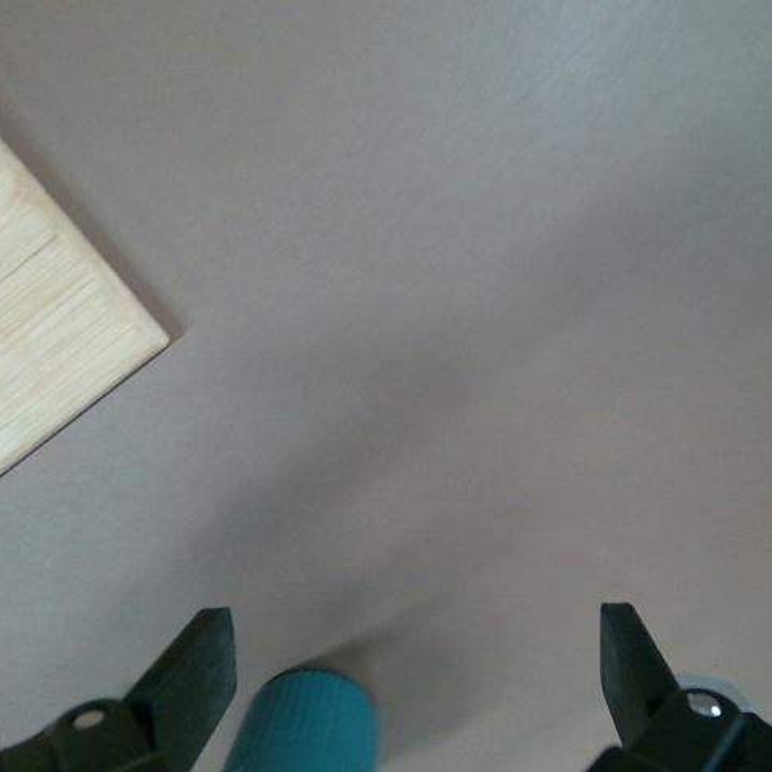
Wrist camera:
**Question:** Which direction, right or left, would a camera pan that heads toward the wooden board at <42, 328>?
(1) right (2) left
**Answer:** 2

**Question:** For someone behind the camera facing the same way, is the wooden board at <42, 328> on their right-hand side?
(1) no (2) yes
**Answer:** 1

